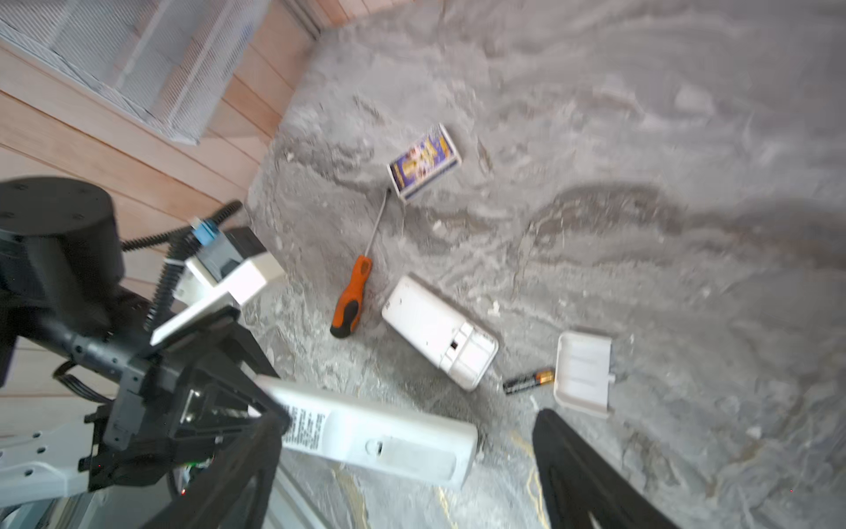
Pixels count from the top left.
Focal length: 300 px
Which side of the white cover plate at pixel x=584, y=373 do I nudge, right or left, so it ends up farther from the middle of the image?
Left.
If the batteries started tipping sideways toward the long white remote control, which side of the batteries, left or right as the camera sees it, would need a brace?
Left.
